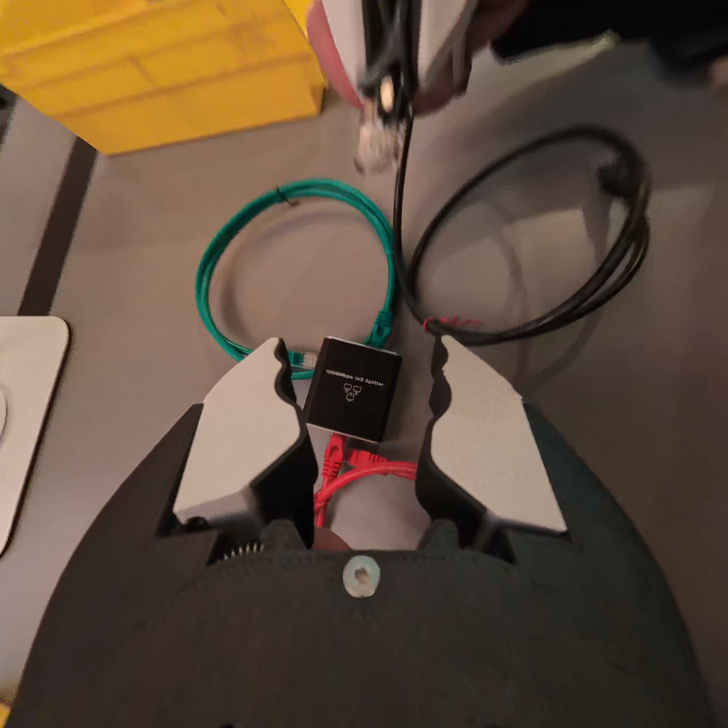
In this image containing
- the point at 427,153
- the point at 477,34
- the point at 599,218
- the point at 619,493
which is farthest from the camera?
the point at 427,153

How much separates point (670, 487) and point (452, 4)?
0.745 feet

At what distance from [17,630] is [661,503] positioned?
457mm

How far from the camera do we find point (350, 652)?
41 millimetres

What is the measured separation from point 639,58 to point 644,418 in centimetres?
26.0

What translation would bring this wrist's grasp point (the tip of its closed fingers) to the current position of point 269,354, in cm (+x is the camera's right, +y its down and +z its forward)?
(-3.5, 0.7, -3.1)

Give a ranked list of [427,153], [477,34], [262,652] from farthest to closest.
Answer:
1. [427,153]
2. [477,34]
3. [262,652]

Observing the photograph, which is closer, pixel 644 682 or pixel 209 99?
pixel 644 682

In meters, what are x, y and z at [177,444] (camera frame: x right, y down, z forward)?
(-0.047, 0.020, 0.076)

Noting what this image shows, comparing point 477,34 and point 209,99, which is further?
point 209,99

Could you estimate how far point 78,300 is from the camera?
1.011ft

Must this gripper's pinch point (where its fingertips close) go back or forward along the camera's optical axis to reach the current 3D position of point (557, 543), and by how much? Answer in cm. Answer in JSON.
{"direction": "back", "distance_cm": 8.6}

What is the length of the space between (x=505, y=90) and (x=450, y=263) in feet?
0.51

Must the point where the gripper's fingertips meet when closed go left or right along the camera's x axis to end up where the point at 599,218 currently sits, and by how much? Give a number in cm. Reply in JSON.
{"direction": "right", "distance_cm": 15.7}

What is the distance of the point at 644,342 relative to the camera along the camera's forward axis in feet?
0.59

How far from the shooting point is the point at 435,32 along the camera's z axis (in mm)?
79

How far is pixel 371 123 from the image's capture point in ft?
0.25

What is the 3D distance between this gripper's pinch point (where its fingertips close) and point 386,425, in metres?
0.08

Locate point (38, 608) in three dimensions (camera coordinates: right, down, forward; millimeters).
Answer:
(-255, 192, 240)

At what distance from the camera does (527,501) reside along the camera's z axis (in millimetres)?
64

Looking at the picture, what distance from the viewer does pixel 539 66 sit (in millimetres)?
241

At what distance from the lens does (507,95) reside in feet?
0.80

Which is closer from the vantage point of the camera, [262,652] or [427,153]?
[262,652]

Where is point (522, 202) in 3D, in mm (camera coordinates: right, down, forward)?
(114, -116, 219)

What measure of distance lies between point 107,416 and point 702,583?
411 mm

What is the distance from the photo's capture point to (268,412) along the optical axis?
0.09m

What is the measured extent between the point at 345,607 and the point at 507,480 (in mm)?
42
